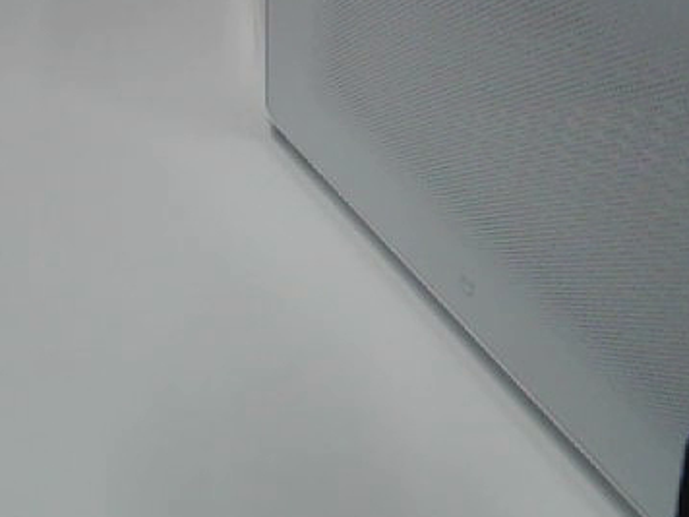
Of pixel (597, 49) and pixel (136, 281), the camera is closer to pixel (597, 49).
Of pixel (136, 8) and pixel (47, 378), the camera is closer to pixel (47, 378).
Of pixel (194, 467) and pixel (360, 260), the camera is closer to pixel (194, 467).
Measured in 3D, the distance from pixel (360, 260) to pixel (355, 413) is 8.9 centimetres.
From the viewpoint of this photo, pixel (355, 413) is 41.9 centimetres away.
